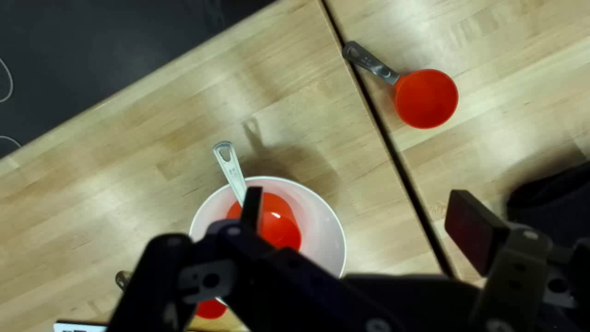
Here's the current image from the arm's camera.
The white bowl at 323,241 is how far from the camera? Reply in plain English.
Looks like 0.41 meters.
